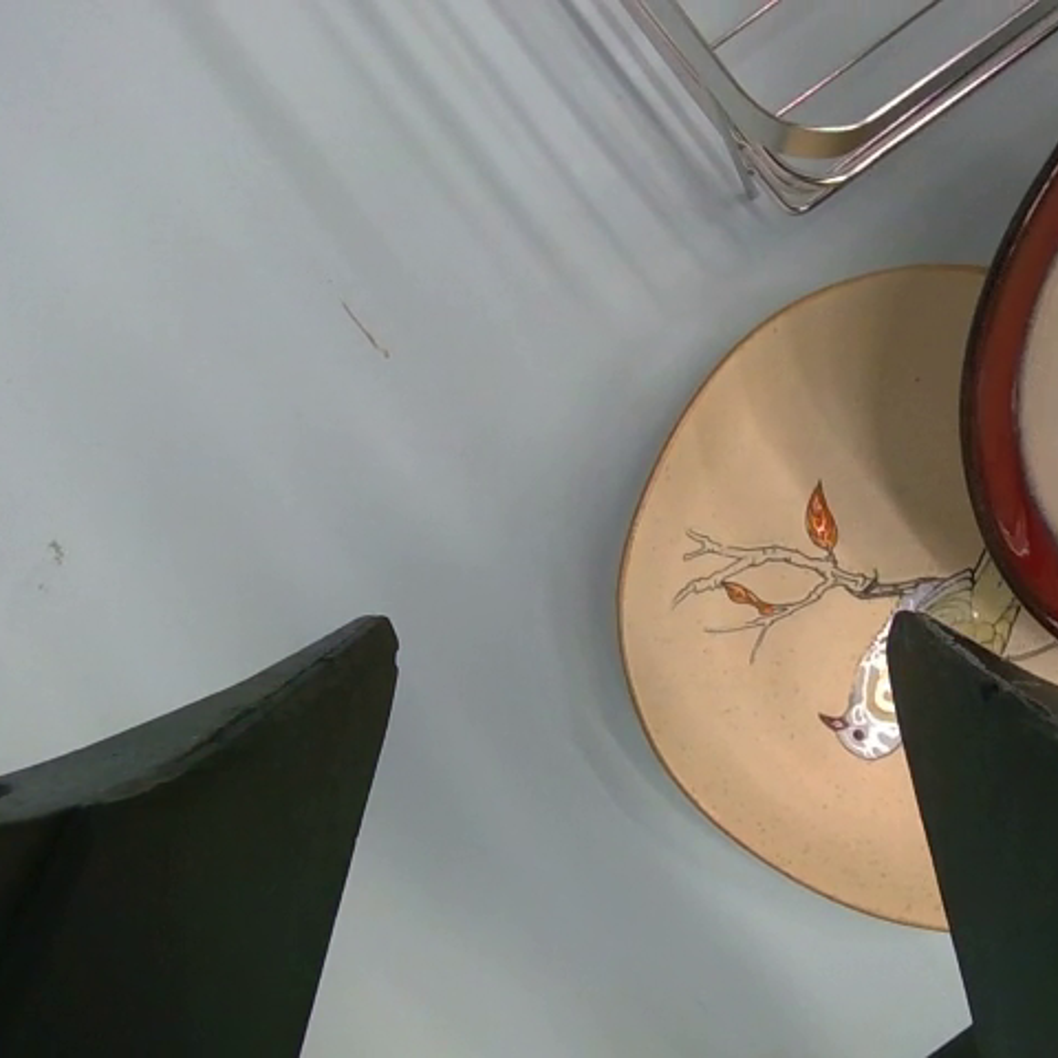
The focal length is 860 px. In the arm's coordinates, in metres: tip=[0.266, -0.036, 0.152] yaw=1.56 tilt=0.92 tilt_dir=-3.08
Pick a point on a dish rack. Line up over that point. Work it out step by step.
Dish rack: at (765, 65)
Where the gripper would land: (681, 603)
Offset right in the picture ≈ 0.030 m
Offset up in the picture ≈ 0.181 m
Picture right, in the arm's axes = (cos(yaw), sin(yaw)) = (cos(1.56), sin(1.56)) = (0.011, 1.000)
Picture up, in the arm's axes = (-sin(yaw), cos(yaw)) = (-1.000, 0.011)
Move = offset right * picture right + offset up * picture up = 0.030 * (0.011, 1.000) + 0.181 * (-1.000, 0.011) = (-0.181, 0.032) m
New position = tip + move = (0.266, -0.036) + (-0.181, 0.032) = (0.085, -0.004) m
Distance to move = sqrt((-0.181)^2 + 0.032^2) = 0.184 m
Lined up before the move (within 0.02 m)? 0.184 >= 0.02, so no
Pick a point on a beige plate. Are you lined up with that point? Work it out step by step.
Beige plate: at (805, 516)
Where the gripper would land: (681, 603)
Offset right in the picture ≈ 0.040 m
Offset up in the picture ≈ 0.028 m
Picture right, in the arm's axes = (cos(yaw), sin(yaw)) = (cos(1.56), sin(1.56)) = (0.011, 1.000)
Picture up, in the arm's axes = (-sin(yaw), cos(yaw)) = (-1.000, 0.011)
Move = offset right * picture right + offset up * picture up = 0.040 * (0.011, 1.000) + 0.028 * (-1.000, 0.011) = (-0.028, 0.040) m
New position = tip + move = (0.266, -0.036) + (-0.028, 0.040) = (0.238, 0.004) m
Distance to move = sqrt((-0.028)^2 + 0.040^2) = 0.049 m
Lined up (within 0.02 m)? 0.049 >= 0.02, so no
